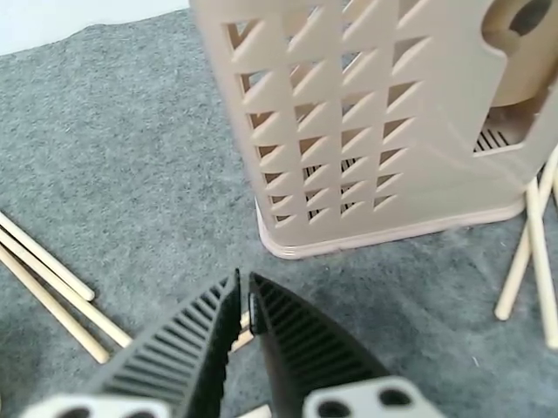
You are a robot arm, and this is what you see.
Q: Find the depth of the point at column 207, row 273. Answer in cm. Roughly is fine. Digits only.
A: 20
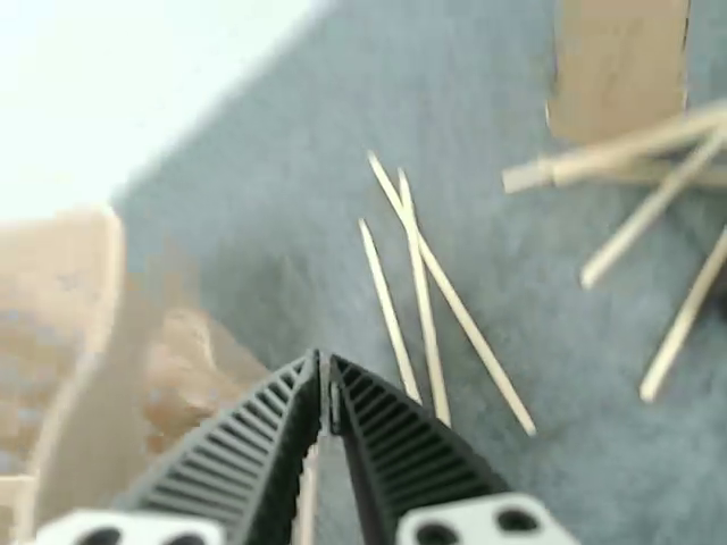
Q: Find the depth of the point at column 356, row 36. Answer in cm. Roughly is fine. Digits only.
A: 36
